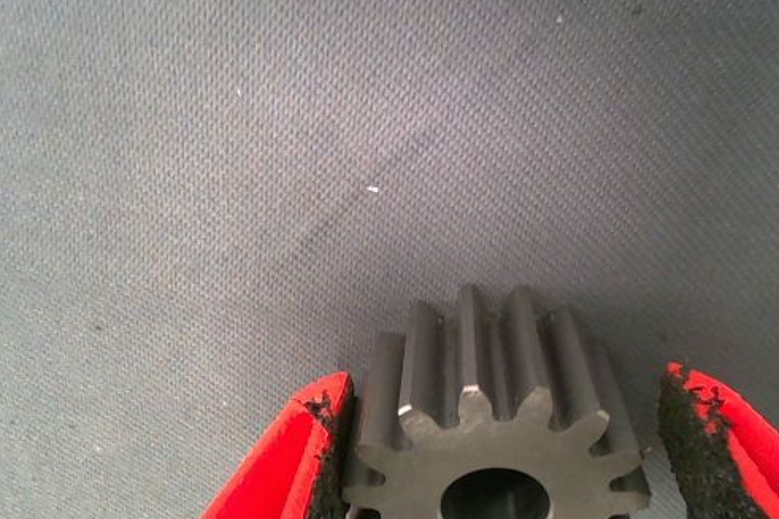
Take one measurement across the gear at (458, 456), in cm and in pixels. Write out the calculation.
True span ≈ 3.9 cm
Opposite edges: (344, 495), (623, 402)
Span in pixels = sqrt((623 - 344)^2 + (495 - 402)^2) = 294 px
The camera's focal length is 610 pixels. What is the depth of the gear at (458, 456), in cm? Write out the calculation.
Distance from the camera = focal length * true span / span in pixels = 610 * 3.9 / 294 = 8.1 cm
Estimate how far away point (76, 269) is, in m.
0.10
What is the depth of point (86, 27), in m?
0.08
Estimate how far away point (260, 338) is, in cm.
10.3
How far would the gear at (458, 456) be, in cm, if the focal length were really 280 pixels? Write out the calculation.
Distance from the camera = focal length * true span / span in pixels = 280 * 3.9 / 294 = 3.7 cm
